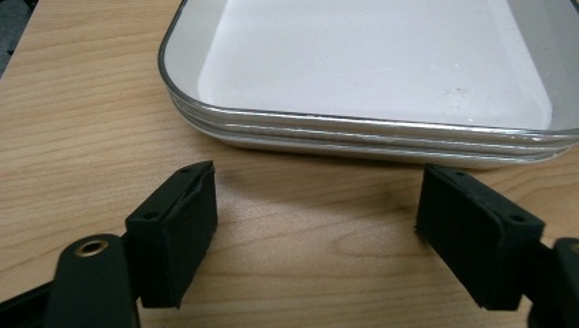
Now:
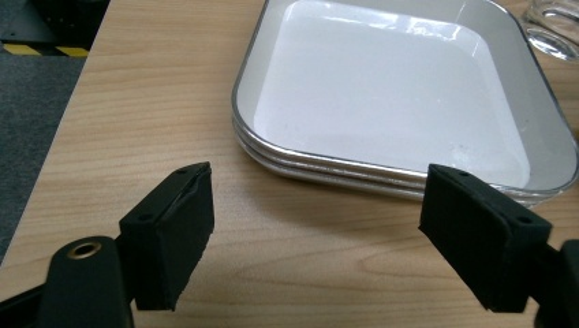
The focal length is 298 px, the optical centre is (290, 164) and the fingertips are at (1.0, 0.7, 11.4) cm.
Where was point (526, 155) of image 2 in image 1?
[546, 93]
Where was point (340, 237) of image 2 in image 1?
[309, 214]
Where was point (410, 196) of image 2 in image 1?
[395, 156]
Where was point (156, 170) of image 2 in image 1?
[91, 152]
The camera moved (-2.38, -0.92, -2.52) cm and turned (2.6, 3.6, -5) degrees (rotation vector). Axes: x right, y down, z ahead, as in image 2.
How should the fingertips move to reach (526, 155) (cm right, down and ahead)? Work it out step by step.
Same point in image 1: (546, 93)
Lens distortion: small
With the camera's turn undone = (546, 93) rotated by (-2.6, -3.6, 5) degrees = (518, 131)
Shift in y = 131 - 155 = -24 px
Pixels from centre = 131 - 164 = -33 px
Depth = (focal length * move down - pixels from centre * move ahead) / shift = (298 * (-0.92) - (-33) * (-2.52)) / (-24) = (-274.16 - 83.16) / (-24) = -357.32 / (-24) = 14.9 cm
Right of the camera ≈ 12.0 cm
Down from the camera ≈ -0.5 cm
From the fingertips = (right, down, depth) - fingertips = (12.0, -0.5, 14.9) - (1.0, 0.7, 11.4) = (11.0, -1.2, 3.5) cm
Between the fingers? no
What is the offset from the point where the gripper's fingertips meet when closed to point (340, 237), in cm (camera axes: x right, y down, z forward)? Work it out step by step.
Same point in image 1: (309, 214)
Lens distortion: small
With the camera's turn undone = (309, 214) rotated by (-2.6, -3.6, 5) degrees = (285, 229)
Shift in x = 285 - 340 = -55 px
Pixels from centre = 285 - 290 = -5 px
Depth = (focal length * move right - pixels from centre * move ahead) / shift = (298 * (-2.38) - (-5) * (-2.52)) / (-55) = (-709.24 - 12.6) / (-55) = -721.84 / (-55) = 13.1 cm
Right of the camera = (x - centre x) * depth / focal length = (340 - 290) * 13.1 / 298 = 2.2 cm
Down from the camera = (y - centre y) * depth / focal length = (237 - 164) * 13.1 / 298 = 3.2 cm
From the fingertips = (right, down, depth) - fingertips = (2.2, 3.2, 13.1) - (1.0, 0.7, 11.4) = (1.2, 2.5, 1.7) cm
Between the fingers? no
